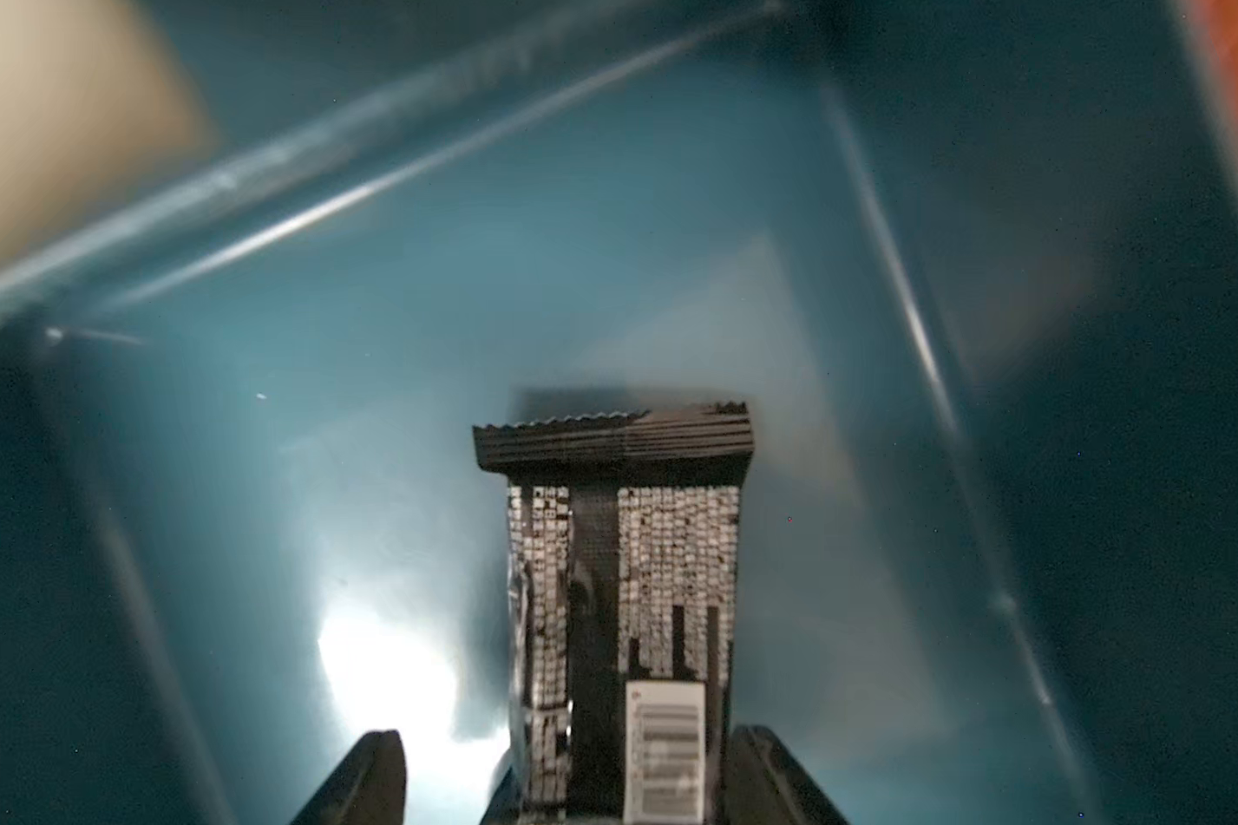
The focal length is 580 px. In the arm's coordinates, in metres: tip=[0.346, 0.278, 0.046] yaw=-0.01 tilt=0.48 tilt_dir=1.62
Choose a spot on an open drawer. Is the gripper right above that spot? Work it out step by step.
Open drawer: pixel (928, 302)
Spot straight below the gripper: (583, 753)
Offset right in the picture ≈ 0.069 m
Offset up in the picture ≈ 0.077 m
Picture right, in the arm's axes = (cos(yaw), sin(yaw)) = (cos(-0.01), sin(-0.01)) = (1.000, -0.010)
Picture up, in the arm's axes = (-sin(yaw), cos(yaw)) = (0.010, 1.000)
Move = offset right * picture right + offset up * picture up = 0.069 * (1.000, -0.010) + 0.077 * (0.010, 1.000) = (0.070, 0.076) m
Goal = tip + move = (0.346, 0.278) + (0.070, 0.076) = (0.416, 0.354) m
Distance to move = sqrt(0.070^2 + 0.076^2) = 0.103 m
Lined up (within 0.02 m)? 0.103 >= 0.02, so no
